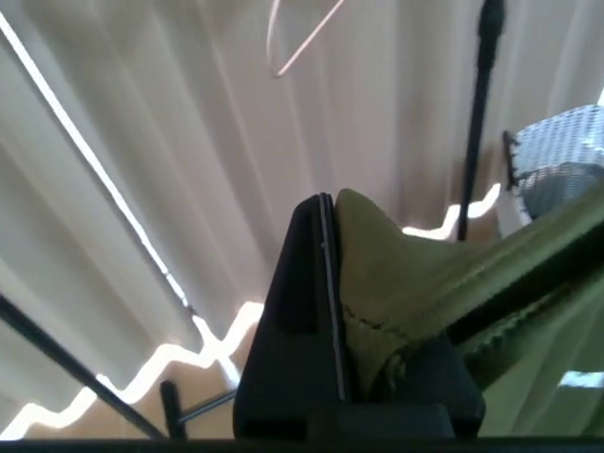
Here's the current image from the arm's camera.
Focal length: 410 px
The picture puts the spot at pixel column 390, row 29 at a depth of 0.80 m.
The spot at pixel column 238, row 156 lies at roughly 0.85 m from the camera.
The spot at pixel column 451, row 59 appears at a camera distance of 0.91 m.
Measured point to point, the spot at pixel column 451, row 59 and the spot at pixel column 238, row 156 are 0.52 m apart.
The picture puts the spot at pixel column 45, row 292 at a depth of 0.85 m.
